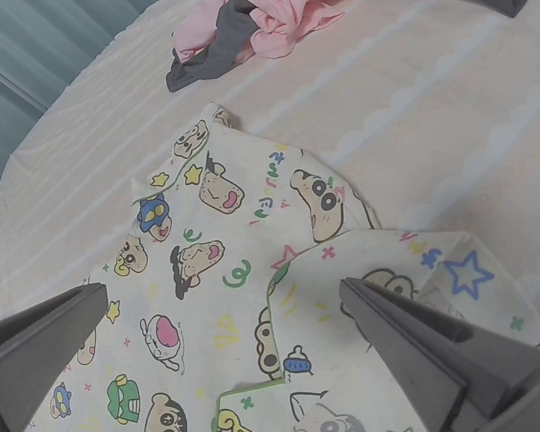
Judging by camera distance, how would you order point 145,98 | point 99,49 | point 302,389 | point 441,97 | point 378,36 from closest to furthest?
point 302,389 → point 441,97 → point 378,36 → point 145,98 → point 99,49

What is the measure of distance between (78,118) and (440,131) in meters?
0.767

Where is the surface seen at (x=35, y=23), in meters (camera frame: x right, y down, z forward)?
(-1.139, -0.911, 0.690)

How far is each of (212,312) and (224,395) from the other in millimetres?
58

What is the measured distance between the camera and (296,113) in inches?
9.10

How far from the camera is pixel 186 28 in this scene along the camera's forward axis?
31.1 centimetres

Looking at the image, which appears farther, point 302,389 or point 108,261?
point 108,261

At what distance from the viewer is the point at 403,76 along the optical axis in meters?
0.195

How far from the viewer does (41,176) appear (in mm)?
502

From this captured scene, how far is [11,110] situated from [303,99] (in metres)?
1.729

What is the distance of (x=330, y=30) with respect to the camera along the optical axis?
0.253 m

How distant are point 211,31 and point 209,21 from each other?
0.017 m

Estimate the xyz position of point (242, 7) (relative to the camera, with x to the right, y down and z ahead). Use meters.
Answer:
(-0.024, -0.252, 0.249)

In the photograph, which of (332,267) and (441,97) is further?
(441,97)

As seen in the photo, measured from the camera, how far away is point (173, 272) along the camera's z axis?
21.7 centimetres

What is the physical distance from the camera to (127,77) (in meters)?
0.477

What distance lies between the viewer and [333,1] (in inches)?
10.48

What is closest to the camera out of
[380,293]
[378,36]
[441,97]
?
[380,293]

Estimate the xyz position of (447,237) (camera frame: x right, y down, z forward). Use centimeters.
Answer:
(9.8, 1.5, 13.4)

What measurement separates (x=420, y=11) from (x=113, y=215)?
43.5 centimetres

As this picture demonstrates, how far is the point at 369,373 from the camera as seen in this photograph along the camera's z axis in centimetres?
13.4

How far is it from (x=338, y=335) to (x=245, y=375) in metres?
0.069

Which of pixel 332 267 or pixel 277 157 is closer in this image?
pixel 332 267
